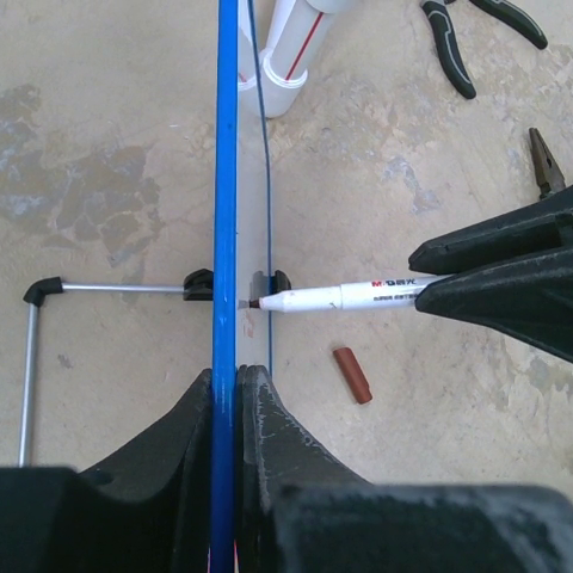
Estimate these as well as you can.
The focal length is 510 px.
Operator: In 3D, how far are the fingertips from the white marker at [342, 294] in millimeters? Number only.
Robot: 51
